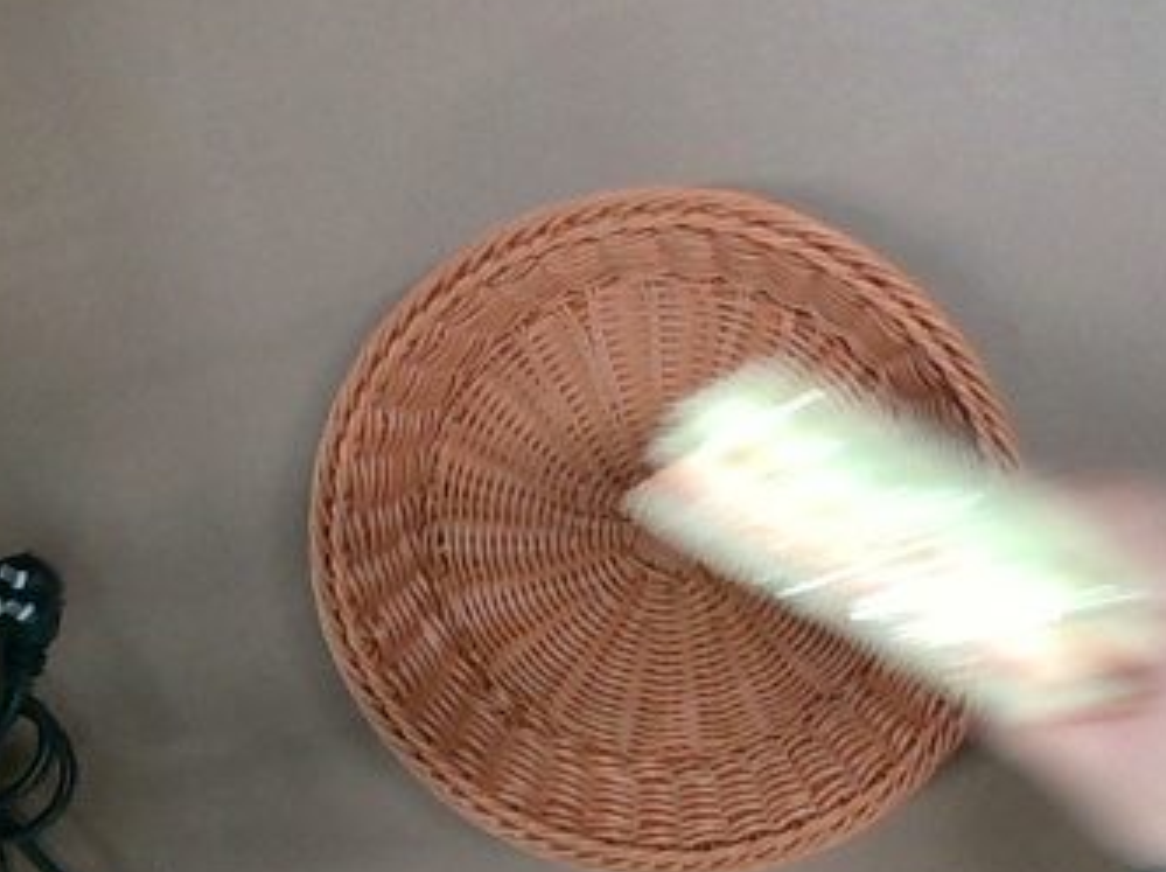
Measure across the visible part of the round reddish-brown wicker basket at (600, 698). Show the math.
True size ≈ 29.1 cm
Edges: (588, 866), (716, 192)
Size in the image = √((716 − 588)² + (866 − 192)²) = 686 px
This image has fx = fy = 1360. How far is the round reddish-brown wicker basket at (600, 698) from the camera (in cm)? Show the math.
Distance from the camera = focal length × true size ÷ size in the image = 1360 × 29.1 ÷ 686 = 57.7 cm
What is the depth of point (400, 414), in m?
0.57
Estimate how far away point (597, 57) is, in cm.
56.1
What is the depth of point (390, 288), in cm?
59.0
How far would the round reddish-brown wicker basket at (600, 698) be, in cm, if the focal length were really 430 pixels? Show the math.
Distance from the camera = focal length × true size ÷ size in the image = 430 × 29.1 ÷ 686 = 18.2 cm
